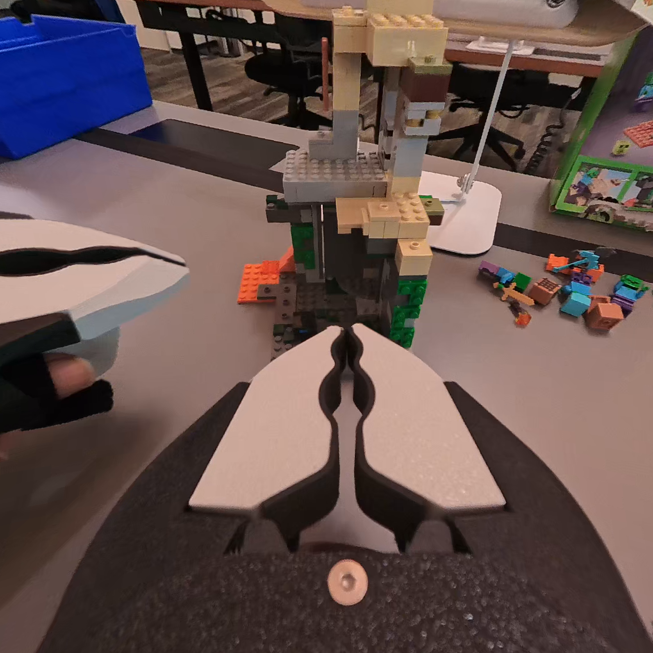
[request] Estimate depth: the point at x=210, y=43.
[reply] Around 4.47 meters
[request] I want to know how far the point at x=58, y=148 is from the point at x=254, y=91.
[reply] Around 3.52 meters
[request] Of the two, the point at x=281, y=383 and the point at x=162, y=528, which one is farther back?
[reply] The point at x=281, y=383
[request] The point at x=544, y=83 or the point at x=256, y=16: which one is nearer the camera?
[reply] The point at x=544, y=83
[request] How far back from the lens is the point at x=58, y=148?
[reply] Around 0.51 meters
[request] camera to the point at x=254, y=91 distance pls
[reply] Around 3.41 meters
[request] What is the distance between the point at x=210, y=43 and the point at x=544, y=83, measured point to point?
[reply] Around 4.65 meters
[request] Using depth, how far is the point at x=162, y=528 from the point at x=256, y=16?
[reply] Around 2.73 meters
